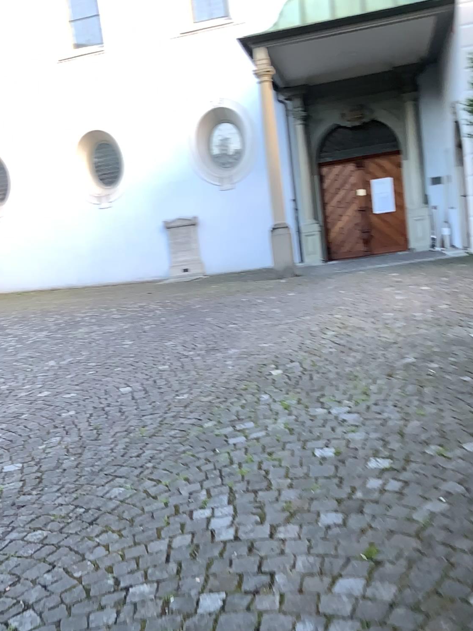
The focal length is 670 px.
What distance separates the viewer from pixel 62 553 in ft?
8.74

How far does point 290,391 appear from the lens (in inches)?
177

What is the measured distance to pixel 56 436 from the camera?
14.3 feet

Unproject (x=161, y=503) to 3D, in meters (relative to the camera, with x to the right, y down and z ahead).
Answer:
(-0.34, 0.84, 2.99)

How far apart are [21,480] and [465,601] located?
8.08 ft

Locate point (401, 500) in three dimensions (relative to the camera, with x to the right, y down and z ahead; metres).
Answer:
(0.66, 0.74, 2.67)

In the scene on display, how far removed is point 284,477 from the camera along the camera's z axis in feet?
10.0

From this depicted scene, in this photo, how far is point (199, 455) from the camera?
354 cm

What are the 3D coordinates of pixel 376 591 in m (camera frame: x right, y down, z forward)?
(0.44, 0.86, 2.07)

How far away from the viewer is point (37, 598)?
7.70 ft

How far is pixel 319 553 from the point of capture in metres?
2.33

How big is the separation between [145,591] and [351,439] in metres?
1.49

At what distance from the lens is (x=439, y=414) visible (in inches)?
142

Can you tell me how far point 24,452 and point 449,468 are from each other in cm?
255

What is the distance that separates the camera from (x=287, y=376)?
494 centimetres
